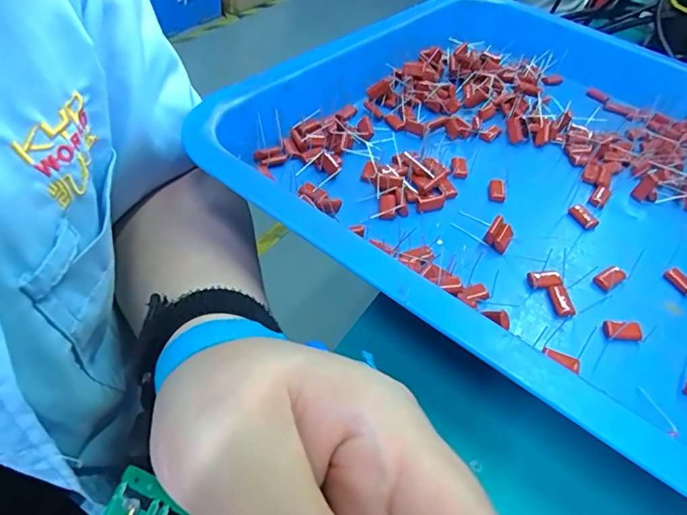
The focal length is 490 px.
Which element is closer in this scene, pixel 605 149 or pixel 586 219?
pixel 586 219

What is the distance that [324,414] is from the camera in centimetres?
11.9

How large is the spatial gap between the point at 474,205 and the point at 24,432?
0.23m

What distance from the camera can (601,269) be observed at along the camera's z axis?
0.25m

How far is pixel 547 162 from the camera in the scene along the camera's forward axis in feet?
1.04

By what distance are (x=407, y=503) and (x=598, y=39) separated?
40.4cm

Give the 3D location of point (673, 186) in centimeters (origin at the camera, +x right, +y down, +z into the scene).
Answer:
(20.1, -4.3, 29.9)

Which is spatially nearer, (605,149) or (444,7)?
(605,149)

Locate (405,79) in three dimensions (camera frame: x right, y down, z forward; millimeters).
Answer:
(44, -126, 348)

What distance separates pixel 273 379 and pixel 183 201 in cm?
18.6

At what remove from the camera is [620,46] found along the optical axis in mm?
380

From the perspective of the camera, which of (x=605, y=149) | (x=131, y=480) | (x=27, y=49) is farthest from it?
(x=605, y=149)

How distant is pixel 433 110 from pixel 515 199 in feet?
0.32

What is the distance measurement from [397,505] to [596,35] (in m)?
0.41

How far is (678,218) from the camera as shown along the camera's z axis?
0.29 meters

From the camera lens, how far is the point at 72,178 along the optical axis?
184mm

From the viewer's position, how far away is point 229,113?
0.27m

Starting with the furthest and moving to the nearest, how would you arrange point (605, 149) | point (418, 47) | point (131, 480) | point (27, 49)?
point (418, 47) → point (605, 149) → point (27, 49) → point (131, 480)

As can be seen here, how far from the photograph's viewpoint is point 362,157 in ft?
0.97

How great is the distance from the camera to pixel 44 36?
16.2 cm

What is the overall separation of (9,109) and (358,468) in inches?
6.29

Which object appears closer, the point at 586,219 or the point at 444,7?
the point at 586,219

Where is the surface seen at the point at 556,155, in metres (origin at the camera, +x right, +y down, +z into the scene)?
(0.140, -0.067, 0.322)
